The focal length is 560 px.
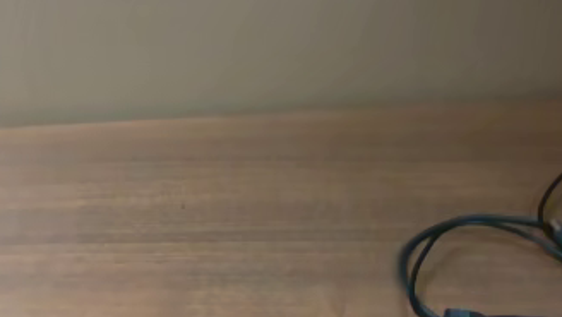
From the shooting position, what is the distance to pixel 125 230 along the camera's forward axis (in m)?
0.435

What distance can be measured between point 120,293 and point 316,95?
14.07 inches

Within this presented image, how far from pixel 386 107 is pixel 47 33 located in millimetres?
385

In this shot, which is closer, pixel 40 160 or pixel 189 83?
pixel 40 160

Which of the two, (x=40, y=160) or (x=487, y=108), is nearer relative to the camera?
(x=40, y=160)

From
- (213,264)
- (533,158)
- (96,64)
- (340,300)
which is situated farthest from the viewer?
(96,64)

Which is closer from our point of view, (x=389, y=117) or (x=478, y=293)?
(x=478, y=293)

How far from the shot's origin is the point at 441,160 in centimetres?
53.8

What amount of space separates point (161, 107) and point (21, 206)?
8.70 inches

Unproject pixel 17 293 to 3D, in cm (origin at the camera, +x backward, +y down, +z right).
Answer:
(-36.8, 9.6, -18.3)

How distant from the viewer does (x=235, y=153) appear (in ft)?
1.803

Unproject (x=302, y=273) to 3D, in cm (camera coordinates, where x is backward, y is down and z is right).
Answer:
(-39.6, 7.9, 1.3)

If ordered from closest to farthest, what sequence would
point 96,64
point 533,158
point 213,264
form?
point 213,264, point 533,158, point 96,64

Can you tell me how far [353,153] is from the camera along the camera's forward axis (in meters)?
0.549

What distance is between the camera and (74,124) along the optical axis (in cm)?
63.3

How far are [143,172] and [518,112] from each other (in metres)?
0.394

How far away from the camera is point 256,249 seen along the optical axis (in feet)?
1.373

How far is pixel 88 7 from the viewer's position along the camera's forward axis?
0.571m

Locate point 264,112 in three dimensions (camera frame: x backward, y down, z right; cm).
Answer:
(-65.3, -5.4, -2.1)

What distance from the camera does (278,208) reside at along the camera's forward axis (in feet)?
1.533

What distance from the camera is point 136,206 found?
1.526ft

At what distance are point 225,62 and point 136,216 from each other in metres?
0.236

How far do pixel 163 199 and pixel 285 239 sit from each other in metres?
0.117
